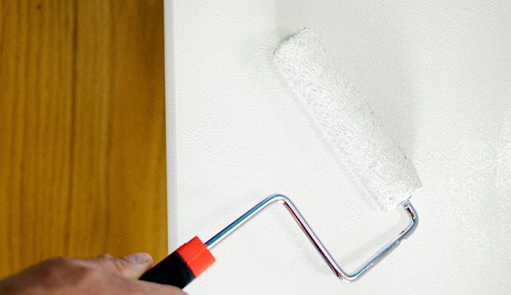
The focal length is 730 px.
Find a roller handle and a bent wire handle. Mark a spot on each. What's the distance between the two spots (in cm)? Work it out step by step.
Roller handle: pixel (181, 265), depth ~ 46.7 cm
Bent wire handle: pixel (315, 238), depth ~ 58.9 cm
Offset in the image plane ~ 9.6 cm
Depth offset = 58.9 - 46.7 = 12.2 cm
Total distance = sqrt(offset in the image plane**2 + depth offset**2) = sqrt(9.6**2 + 12.2**2) = 15.5 cm
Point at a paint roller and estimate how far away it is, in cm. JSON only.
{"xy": [349, 148], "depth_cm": 59.5}
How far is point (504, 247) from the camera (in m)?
0.628
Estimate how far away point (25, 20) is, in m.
0.464
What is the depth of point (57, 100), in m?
0.481
